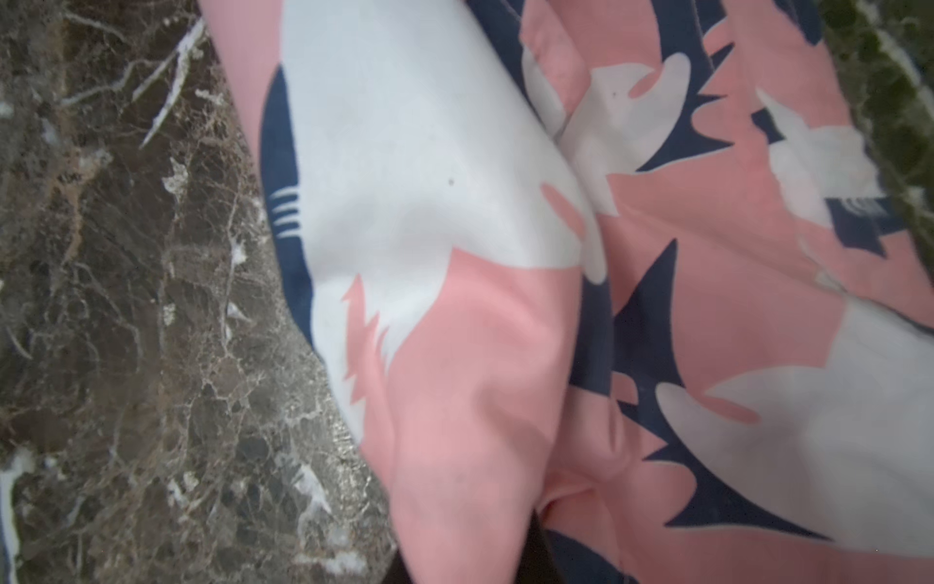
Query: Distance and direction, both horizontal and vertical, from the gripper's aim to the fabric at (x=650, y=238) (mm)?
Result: 70 to the right; 49 up
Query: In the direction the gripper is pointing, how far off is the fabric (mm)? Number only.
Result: 59
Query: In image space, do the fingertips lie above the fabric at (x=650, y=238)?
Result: no
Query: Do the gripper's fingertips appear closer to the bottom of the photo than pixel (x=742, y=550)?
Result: no
